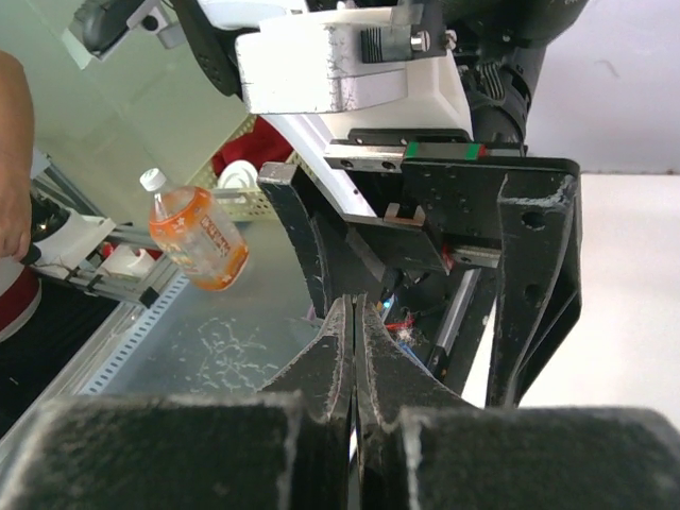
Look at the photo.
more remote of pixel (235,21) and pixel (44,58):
pixel (44,58)
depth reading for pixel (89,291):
34.2 inches
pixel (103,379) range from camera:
27.2 inches
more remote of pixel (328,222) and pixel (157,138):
pixel (157,138)
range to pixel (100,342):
29.8 inches
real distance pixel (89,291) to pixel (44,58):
50.0 inches
